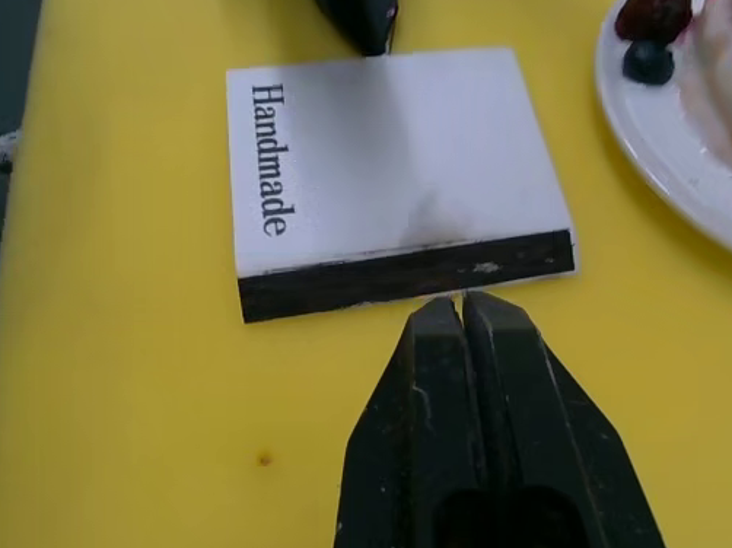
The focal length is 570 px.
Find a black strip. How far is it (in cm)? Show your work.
Position in the image: (404, 276)
Edges: (241, 301), (572, 247)
Apparent size = √((572 - 241)² + (301 - 247)²) = 335 px
Actual size ≈ 8.1 cm
Distance from the camera = focal length · actual size / apparent size = 570 · 8.1 / 335 = 13.8 cm
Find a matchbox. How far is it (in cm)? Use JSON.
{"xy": [392, 168], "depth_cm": 14.7}
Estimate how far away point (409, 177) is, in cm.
14.6
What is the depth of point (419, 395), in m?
0.07
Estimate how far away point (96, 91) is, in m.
0.16
